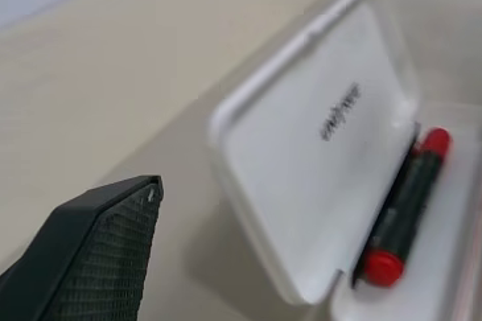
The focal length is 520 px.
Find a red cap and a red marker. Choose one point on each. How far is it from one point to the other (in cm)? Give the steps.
Red cap: pixel (384, 268), depth ≈ 21.4 cm
Red marker: pixel (392, 235), depth ≈ 22.4 cm
Difference across the image ≈ 1.3 cm
Depth difference = 22.4 − 21.4 = 1.0 cm
Total distance = √(difference across the image² + depth difference²) = √(1.3² + 1.0²) = 1.6 cm
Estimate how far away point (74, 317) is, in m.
0.065
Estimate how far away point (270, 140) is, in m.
0.191
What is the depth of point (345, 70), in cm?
25.0
